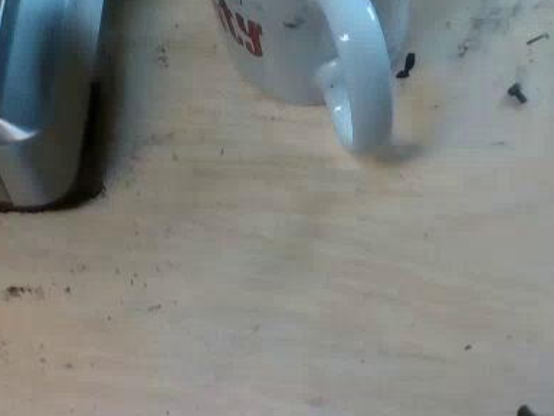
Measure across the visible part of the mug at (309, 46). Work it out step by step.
Physical size ≈ 7.8 cm
Edge pixels: (229, 46), (405, 46)
Size in pixels = 405 - 229 = 176 px
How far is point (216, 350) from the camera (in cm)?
35.6
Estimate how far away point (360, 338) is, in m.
0.350
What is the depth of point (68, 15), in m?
0.357
